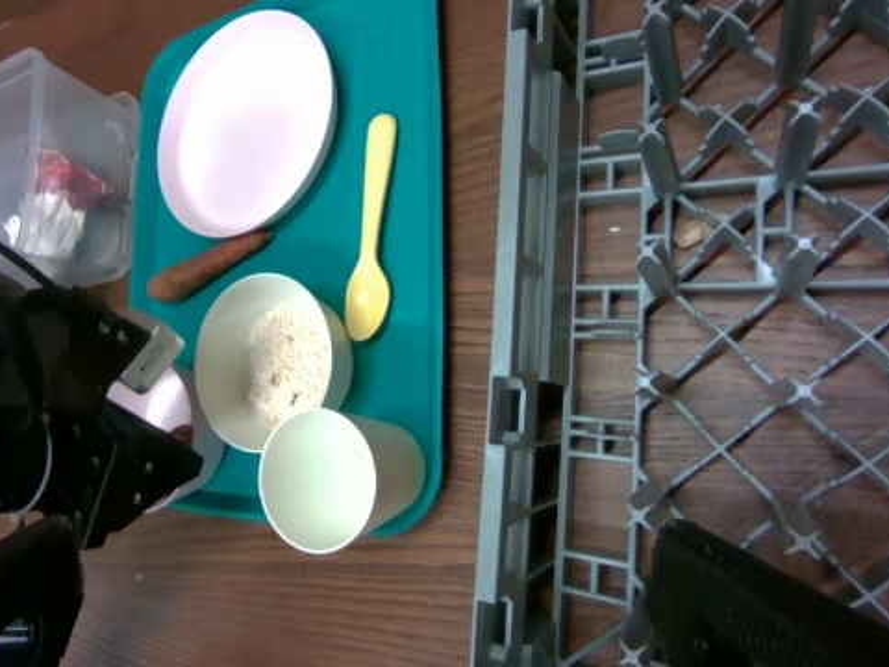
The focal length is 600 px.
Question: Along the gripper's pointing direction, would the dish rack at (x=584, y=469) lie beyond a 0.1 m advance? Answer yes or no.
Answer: yes

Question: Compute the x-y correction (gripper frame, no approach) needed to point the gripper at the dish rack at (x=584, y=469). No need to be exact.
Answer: 0.12 m right, 0.13 m down

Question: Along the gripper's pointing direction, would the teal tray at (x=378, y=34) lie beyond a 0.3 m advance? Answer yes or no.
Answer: yes

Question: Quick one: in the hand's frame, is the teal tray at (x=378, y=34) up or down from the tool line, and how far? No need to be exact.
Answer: 0.09 m up

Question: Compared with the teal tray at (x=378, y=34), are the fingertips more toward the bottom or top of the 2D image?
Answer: bottom

